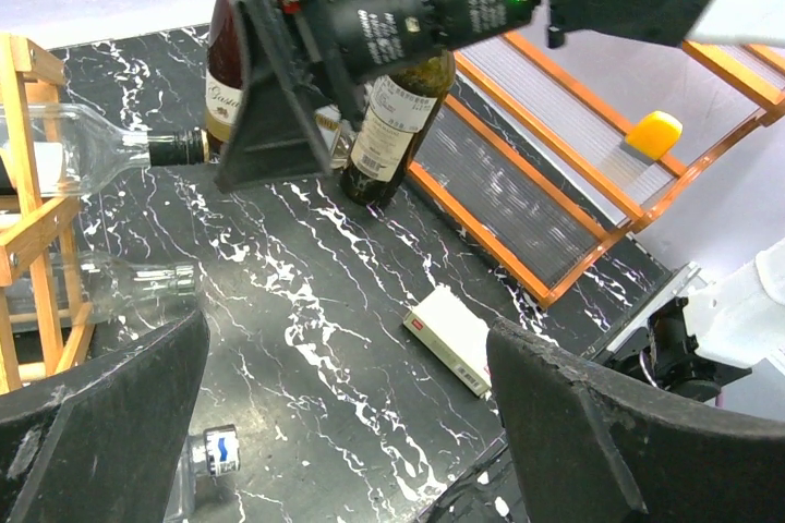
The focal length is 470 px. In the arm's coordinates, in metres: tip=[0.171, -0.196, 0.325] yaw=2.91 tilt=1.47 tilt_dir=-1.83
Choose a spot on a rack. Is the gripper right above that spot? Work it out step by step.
Rack: pixel (11, 75)
Where the gripper would land: (245, 482)
Error right in the picture ≈ -0.185 m
Error up in the picture ≈ 0.184 m
Picture right, in the arm's axes = (cos(yaw), sin(yaw)) = (cos(2.91), sin(2.91)) = (-0.973, 0.230)
Picture up, in the arm's axes = (-sin(yaw), cos(yaw)) = (-0.230, -0.973)
Move = error right × picture right + error up × picture up = -0.185 × (-0.973, 0.230) + 0.184 × (-0.230, -0.973) = (0.138, -0.222) m
Goal = tip + move = (0.171, -0.196) + (0.138, -0.222) = (0.309, -0.418) m
Distance to move = √(0.138² + (-0.222)²) = 0.261 m
Lined up (within 0.02 m)? 0.261 ≥ 0.02, so no
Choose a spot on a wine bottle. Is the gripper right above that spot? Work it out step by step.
Wine bottle: pixel (409, 93)
Where the gripper would land: (245, 482)
Error right in the picture ≈ 0.102 m
Error up in the picture ≈ 0.331 m
Picture right, in the arm's axes = (cos(yaw), sin(yaw)) = (cos(2.91), sin(2.91)) = (-0.973, 0.230)
Picture up, in the arm's axes = (-sin(yaw), cos(yaw)) = (-0.230, -0.973)
Move = error right × picture right + error up × picture up = 0.102 × (-0.973, 0.230) + 0.331 × (-0.230, -0.973) = (-0.175, -0.299) m
Goal = tip + move = (0.171, -0.196) + (-0.175, -0.299) = (-0.004, -0.495) m
Distance to move = √((-0.175)² + (-0.299)²) = 0.346 m
Lined up (within 0.02 m)? 0.346 ≥ 0.02, so no
